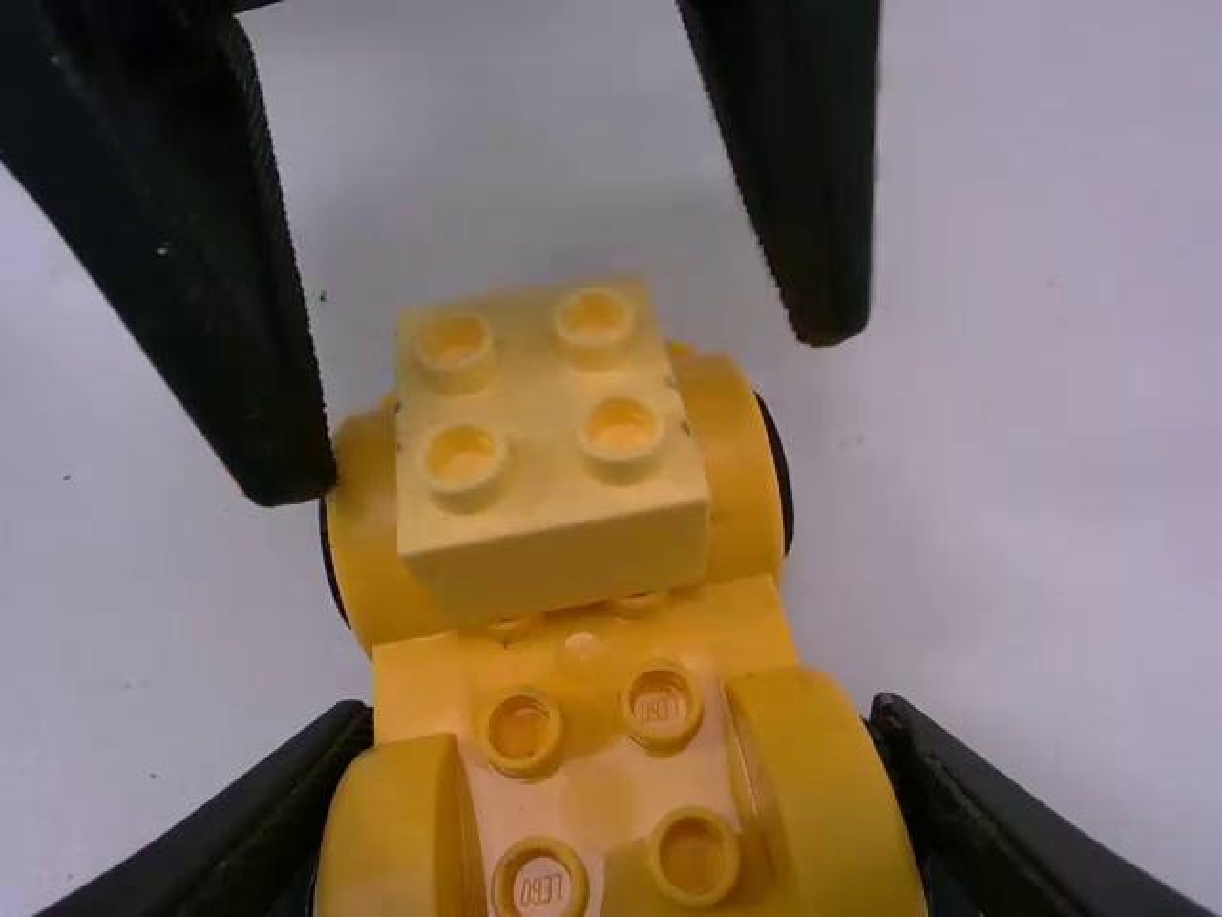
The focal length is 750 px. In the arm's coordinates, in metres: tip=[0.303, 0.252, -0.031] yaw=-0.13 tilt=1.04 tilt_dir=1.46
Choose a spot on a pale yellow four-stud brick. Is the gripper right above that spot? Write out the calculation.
Pale yellow four-stud brick: at (554, 553)
Spot straight below the gripper: (618, 742)
Gap right in the image: about -0.006 m
Gap up in the image: about 0.013 m
Image right, in the arm's axes = (cos(yaw), sin(yaw)) = (cos(-0.13), sin(-0.13)) = (0.992, -0.130)
Image up, in the arm's axes = (-sin(yaw), cos(yaw)) = (0.130, 0.992)
Move = gap right * image right + gap up * image up = -0.006 * (0.992, -0.130) + 0.013 * (0.130, 0.992) = (-0.004, 0.014) m
Target = tip + move = (0.303, 0.252) + (-0.004, 0.014) = (0.299, 0.266) m
Distance to move = sqrt((-0.004)^2 + 0.014^2) = 0.015 m
Lined up (within 0.02 m)? 0.015 < 0.02, so yes
